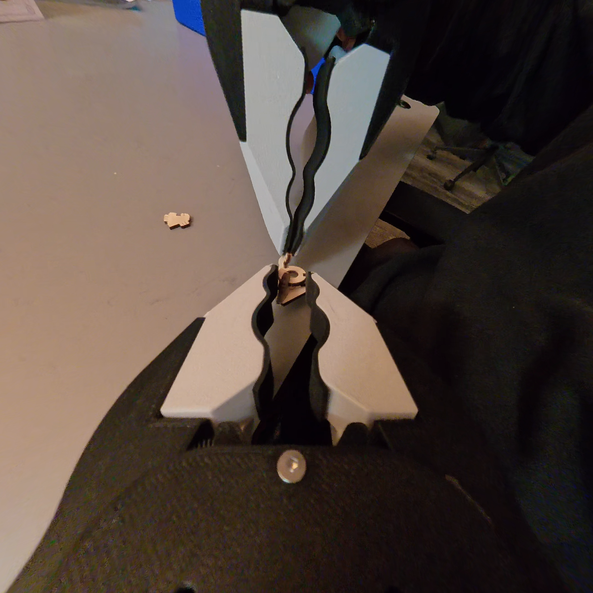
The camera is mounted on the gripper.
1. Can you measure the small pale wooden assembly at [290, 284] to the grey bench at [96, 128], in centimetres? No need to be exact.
22
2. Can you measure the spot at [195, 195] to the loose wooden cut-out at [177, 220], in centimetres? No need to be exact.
3
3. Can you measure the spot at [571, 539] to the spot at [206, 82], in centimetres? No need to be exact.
45
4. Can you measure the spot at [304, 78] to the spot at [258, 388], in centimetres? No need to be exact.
12
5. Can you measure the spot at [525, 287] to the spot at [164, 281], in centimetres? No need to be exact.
21
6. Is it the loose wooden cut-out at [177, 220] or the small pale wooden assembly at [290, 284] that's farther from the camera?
loose wooden cut-out
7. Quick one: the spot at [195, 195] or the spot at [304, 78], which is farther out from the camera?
spot at [195, 195]
